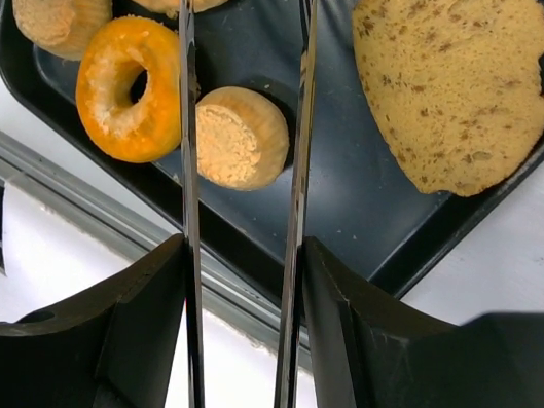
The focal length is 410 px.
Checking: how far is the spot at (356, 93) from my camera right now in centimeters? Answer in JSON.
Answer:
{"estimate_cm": 23}
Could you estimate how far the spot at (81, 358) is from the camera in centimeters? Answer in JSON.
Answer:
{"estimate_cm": 6}
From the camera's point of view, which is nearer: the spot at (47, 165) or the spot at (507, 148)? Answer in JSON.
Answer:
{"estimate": "spot at (507, 148)"}
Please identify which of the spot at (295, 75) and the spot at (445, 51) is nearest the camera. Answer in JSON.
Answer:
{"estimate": "spot at (445, 51)"}
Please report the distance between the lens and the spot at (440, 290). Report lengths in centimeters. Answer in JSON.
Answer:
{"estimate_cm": 26}
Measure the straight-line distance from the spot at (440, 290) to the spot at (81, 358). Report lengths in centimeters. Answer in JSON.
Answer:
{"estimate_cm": 24}
